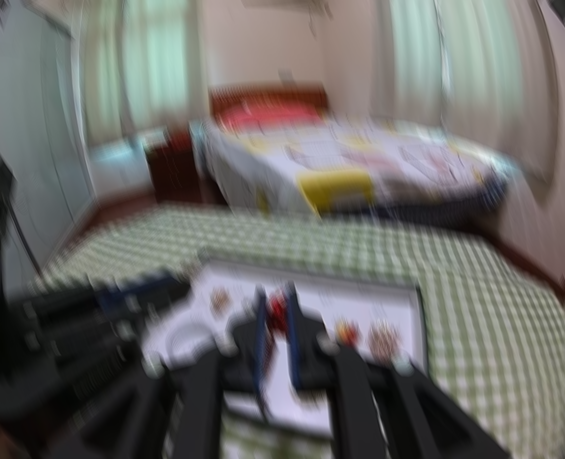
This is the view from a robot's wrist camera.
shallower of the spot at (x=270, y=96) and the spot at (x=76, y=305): The spot at (x=76, y=305).
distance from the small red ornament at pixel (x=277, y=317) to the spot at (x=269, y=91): 268 cm.
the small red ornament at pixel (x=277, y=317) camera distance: 11 cm.
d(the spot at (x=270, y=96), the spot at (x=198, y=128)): 85 cm.
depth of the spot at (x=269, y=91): 230 cm.
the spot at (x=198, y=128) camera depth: 216 cm.
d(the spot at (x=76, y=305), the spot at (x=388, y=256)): 42 cm.
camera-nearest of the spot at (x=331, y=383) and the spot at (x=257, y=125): The spot at (x=331, y=383).
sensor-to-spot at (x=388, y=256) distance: 39 cm.
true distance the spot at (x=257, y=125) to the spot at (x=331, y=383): 209 cm.
